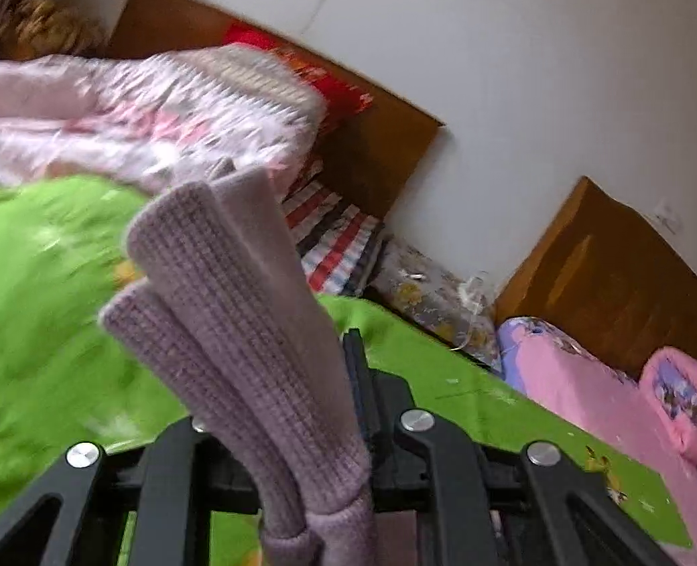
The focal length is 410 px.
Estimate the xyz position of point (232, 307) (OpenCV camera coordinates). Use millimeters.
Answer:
(-17, 4, 58)

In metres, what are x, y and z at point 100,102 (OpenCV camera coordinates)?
(-0.721, -0.515, 0.966)

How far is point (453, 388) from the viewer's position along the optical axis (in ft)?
1.676

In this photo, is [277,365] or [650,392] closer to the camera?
[277,365]

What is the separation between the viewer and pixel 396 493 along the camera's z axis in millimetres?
70

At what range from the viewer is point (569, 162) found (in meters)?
1.462

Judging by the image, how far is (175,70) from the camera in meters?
1.097

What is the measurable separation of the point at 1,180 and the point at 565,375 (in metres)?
1.414

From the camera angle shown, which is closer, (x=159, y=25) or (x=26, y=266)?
(x=26, y=266)

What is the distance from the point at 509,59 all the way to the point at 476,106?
0.240 m

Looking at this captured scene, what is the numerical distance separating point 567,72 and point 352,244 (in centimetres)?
111.3

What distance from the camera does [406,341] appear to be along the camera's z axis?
0.549 m

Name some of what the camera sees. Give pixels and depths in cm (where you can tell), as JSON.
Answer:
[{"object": "white wall", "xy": [586, 2], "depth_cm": 118.5}, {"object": "pale purple pants", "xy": [244, 337], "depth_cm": 5.9}, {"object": "wooden headboard", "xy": [385, 149], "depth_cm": 152.6}, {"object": "pink quilt", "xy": [16, 129]}]

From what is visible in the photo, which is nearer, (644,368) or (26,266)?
(26,266)

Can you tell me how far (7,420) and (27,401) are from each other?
0.020 m

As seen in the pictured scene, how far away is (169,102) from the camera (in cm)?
105.8

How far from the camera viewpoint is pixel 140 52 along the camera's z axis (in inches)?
57.21

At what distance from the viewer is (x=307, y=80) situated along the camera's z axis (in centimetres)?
128.1
